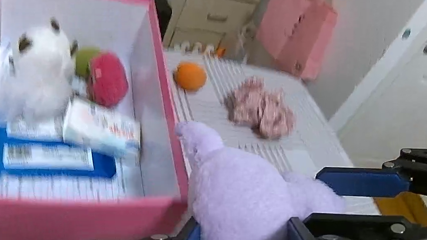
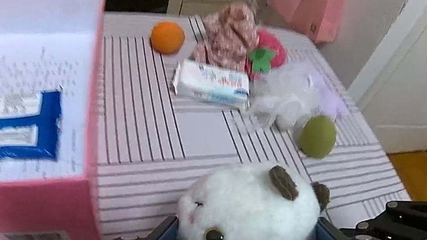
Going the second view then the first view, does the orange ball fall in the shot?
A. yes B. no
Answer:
A
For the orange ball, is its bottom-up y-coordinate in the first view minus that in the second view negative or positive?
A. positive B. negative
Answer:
B
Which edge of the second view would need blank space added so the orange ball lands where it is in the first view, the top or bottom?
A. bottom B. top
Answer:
B
